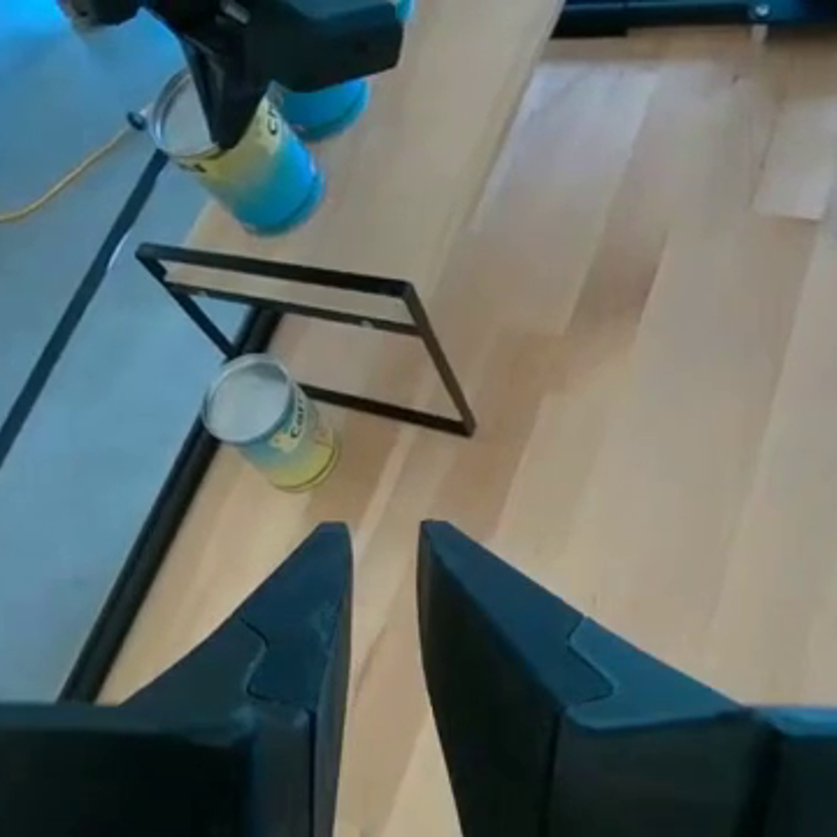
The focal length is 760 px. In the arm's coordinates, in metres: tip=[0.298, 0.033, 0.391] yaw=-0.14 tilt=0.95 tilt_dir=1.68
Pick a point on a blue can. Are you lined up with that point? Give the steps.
Blue can: at (259, 175)
Where the gripper would land if lowered straight down: (551, 809)
Gap right in the picture ≈ -0.102 m
Gap up in the picture ≈ 0.324 m
Picture right, in the arm's axes = (cos(yaw), sin(yaw)) = (cos(-0.14), sin(-0.14)) = (0.990, -0.140)
Picture up, in the arm's axes = (-sin(yaw), cos(yaw)) = (0.140, 0.990)
Move = gap right × picture right + gap up × picture up = -0.102 × (0.990, -0.140) + 0.324 × (0.140, 0.990) = (-0.056, 0.335) m
Target = tip + move = (0.298, 0.033) + (-0.056, 0.335) = (0.242, 0.368) m
Length of the move = √((-0.056)² + 0.335²) = 0.340 m
Lined up (within 0.02 m)? 0.340 ≥ 0.02, so no
